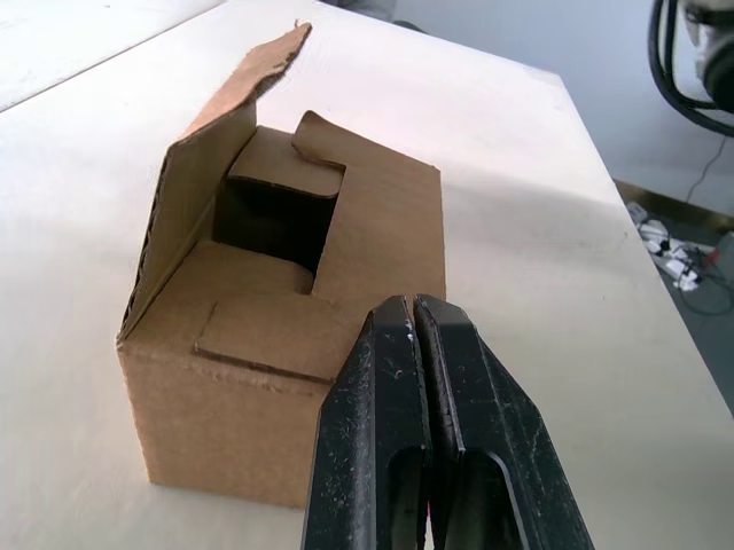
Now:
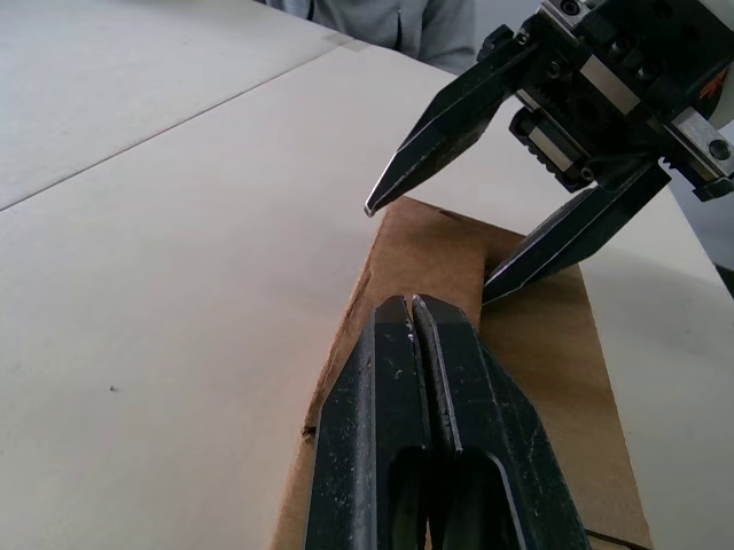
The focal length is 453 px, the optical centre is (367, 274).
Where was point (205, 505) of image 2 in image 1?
[90, 446]
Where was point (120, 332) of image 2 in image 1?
out of view
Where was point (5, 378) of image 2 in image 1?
out of view
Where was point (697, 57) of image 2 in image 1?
out of view
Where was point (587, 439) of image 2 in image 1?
hidden
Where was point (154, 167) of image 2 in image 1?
[33, 133]
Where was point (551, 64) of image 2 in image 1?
out of view
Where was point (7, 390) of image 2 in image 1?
out of view
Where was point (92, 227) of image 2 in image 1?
out of view
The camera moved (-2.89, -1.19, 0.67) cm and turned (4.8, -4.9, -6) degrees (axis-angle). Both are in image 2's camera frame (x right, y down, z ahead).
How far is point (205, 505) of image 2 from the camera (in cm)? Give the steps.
In image 1: (90, 446)
Lens distortion: small
Without the rotation = (90, 446) rotated by (-4.8, 4.9, 6) degrees = (115, 453)
Shift in x = 115 - 205 = -90 px
Pixels from centre = 115 - 367 = -252 px
Depth = (focal length * move right - pixels from centre * move ahead) / shift = (453 * (-2.89) - (-252) * 0.67) / (-90) = (-1309.17 - (-168.84)) / (-90) = -1140.33 / (-90) = 12.7 cm
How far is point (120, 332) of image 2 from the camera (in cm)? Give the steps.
In image 1: out of view, so can't triangulate
Depth by eye: about 15.9 cm
